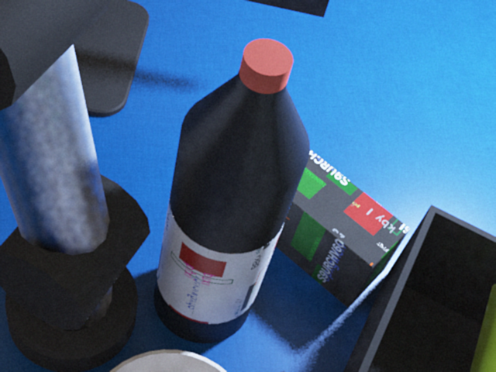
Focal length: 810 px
Prompt: Depth to pixel (211, 210), please. (Unit: centimeters) Number only.
Response: 53.9

Prompt: Tell me the distance between the camera and pixel (123, 225). (Unit: centimeters) Number only.
Response: 59.3

Prompt: Is the box at (339, 232) less than 200 cm from the camera?
Response: Yes.

Prompt: So how far is the bottle at (229, 197) from the box at (339, 232)? (Unit: centimeters) Number only.
Response: 20.3

Prompt: Next: the bottle at (229, 197) or pixel (248, 3), which is closer to the camera?
Response: bottle at (229, 197)

Prompt: Next, the distance between pixel (123, 225) and pixel (111, 62). (Unit: centimeters) Number only.
Response: 31.5

